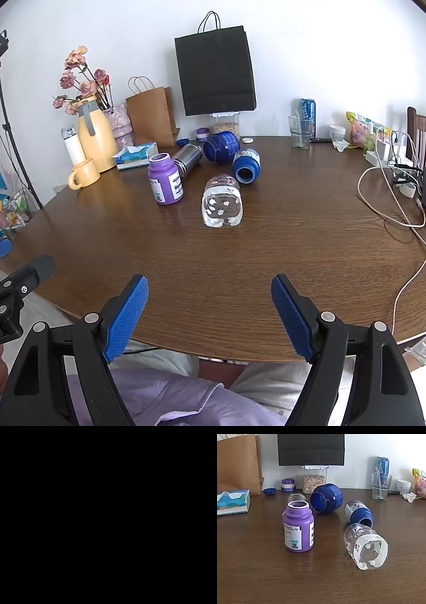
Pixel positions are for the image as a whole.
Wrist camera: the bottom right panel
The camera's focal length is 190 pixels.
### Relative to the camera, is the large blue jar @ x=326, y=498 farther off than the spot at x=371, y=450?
nope

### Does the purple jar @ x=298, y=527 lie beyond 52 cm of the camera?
nope

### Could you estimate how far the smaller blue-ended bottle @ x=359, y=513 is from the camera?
47.6 cm

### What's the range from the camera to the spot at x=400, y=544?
45.7 cm

